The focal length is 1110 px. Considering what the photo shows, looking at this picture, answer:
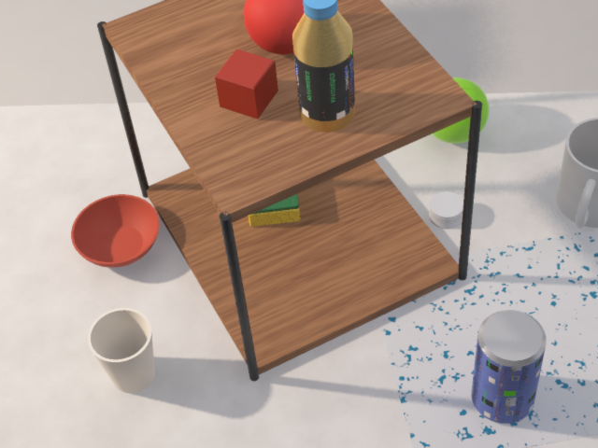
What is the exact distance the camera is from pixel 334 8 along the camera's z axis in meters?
0.970

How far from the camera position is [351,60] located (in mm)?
1017

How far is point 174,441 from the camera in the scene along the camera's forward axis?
3.884 feet

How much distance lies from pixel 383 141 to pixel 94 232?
460 mm

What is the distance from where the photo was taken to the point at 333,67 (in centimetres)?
100.1

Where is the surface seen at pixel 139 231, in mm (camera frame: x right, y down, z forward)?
(-196, 10, 1363)

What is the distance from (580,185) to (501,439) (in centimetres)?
31.5

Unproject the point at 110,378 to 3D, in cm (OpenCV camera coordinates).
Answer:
(-20.5, 16.9, 120.8)

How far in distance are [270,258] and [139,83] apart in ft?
0.957

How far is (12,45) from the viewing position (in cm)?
263.7

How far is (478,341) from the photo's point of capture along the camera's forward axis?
1.100 metres

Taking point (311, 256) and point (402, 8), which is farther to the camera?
point (402, 8)

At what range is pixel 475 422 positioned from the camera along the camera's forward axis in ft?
3.860

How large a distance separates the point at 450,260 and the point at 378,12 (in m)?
0.307

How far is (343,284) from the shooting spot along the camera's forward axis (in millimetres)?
1282

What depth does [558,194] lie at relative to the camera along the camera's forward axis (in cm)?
134.4

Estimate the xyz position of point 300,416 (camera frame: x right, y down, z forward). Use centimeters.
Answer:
(0.1, 20.7, 119.4)

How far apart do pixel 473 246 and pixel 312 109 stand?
363 mm

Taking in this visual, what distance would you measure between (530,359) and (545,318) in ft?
0.591
